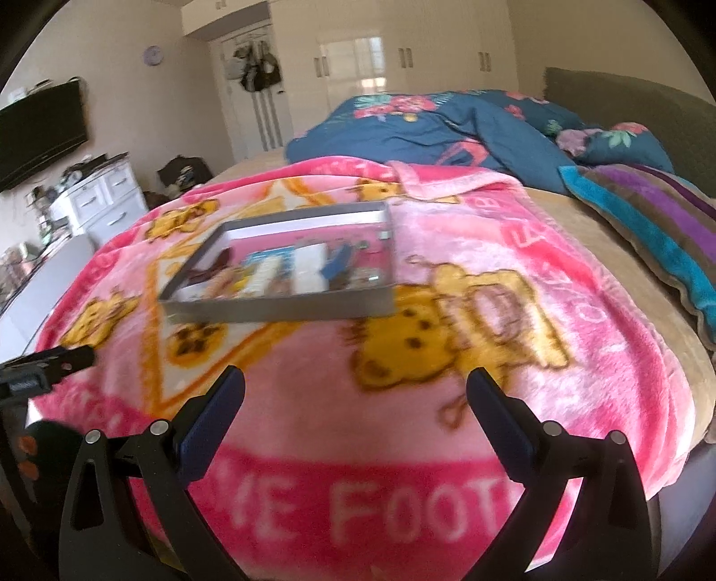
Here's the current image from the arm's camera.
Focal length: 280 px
**Question:** hey which is further back, the spot at 514,305 or the spot at 265,325
**Answer:** the spot at 265,325

**Question:** Tell me if the spot at 269,162 is nearer to the camera than 550 mm.
**Answer:** no

**Question:** Which is further off, the spot at 424,64 or the spot at 464,256?
**Answer:** the spot at 424,64

**Question:** what is distance of the spot at 226,132 to the camera
**Answer:** 2753 mm

**Question:** From where this photo was taken, how far away is the spot at 229,82?
**Answer:** 2347 mm

